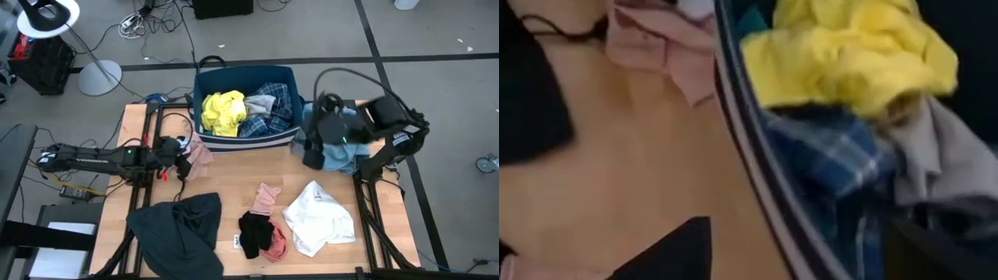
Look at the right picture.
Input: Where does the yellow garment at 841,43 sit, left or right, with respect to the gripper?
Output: right
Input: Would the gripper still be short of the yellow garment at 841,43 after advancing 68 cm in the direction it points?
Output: no
